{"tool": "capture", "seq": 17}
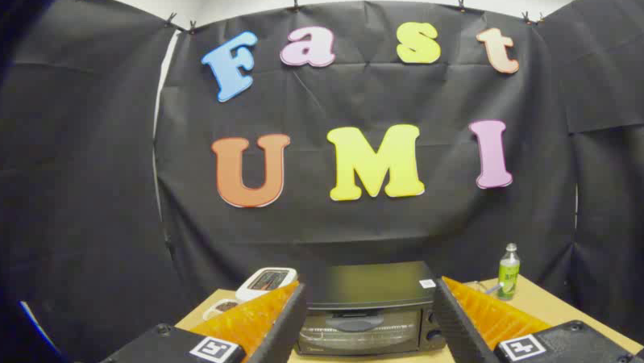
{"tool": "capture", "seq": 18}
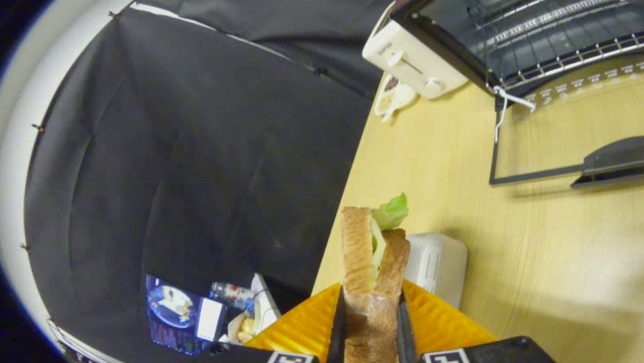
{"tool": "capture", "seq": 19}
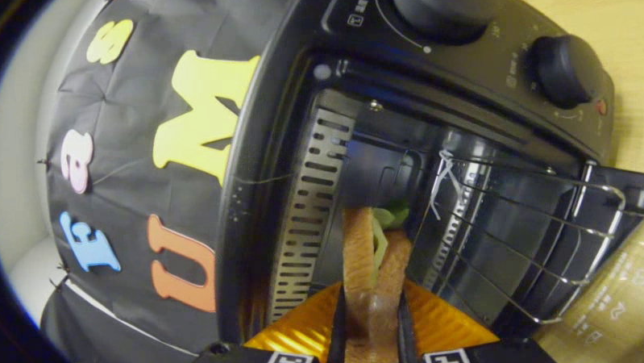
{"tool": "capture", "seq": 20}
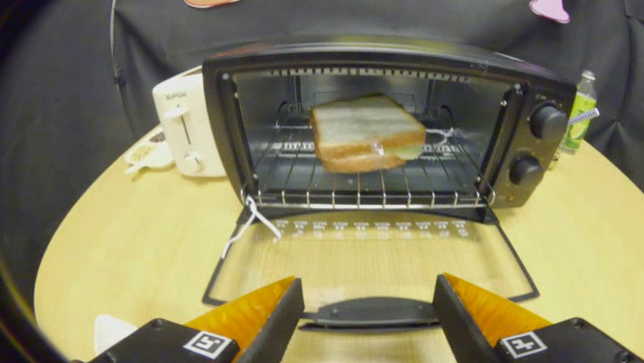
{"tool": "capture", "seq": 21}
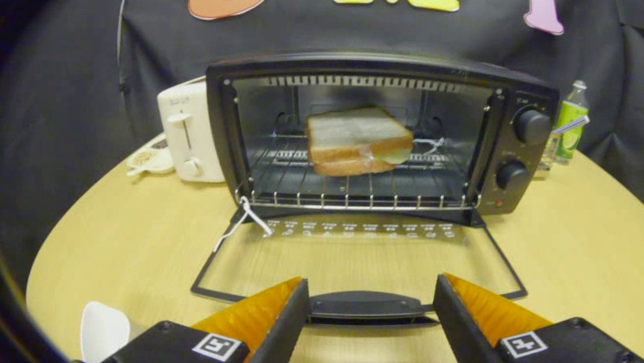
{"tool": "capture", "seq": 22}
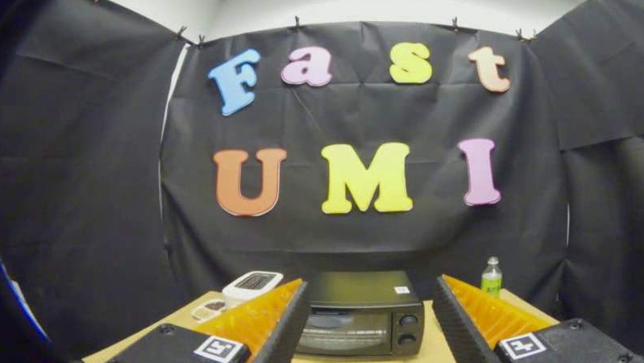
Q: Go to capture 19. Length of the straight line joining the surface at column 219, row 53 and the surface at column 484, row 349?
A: 30.7 inches
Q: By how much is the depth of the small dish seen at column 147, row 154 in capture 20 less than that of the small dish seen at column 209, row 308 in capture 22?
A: 11.2 inches
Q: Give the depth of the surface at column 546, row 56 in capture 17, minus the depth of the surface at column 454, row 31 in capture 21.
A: 12.7 inches
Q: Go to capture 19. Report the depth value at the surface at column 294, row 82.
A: 2.9 inches
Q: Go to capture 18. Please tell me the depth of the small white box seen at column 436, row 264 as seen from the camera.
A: 7.9 inches
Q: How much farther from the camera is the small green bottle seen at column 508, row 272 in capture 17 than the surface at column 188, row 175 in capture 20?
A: 7.4 inches
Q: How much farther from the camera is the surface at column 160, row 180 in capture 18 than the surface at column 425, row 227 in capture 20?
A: 22.2 inches
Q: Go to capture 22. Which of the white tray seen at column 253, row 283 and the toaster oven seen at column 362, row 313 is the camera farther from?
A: The white tray
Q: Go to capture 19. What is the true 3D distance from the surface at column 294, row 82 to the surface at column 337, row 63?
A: 0.6 inches
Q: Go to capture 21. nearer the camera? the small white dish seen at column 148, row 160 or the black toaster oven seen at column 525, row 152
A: The black toaster oven
